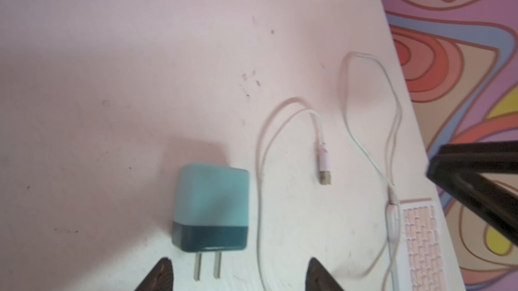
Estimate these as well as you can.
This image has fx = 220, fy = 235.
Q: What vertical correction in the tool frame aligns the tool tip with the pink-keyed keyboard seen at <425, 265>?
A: It's 0.174 meters down.
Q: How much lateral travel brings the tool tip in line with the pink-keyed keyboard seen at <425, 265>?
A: That's 0.248 meters to the right.
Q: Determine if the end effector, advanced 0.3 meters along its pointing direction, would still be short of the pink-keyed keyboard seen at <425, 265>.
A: Nope
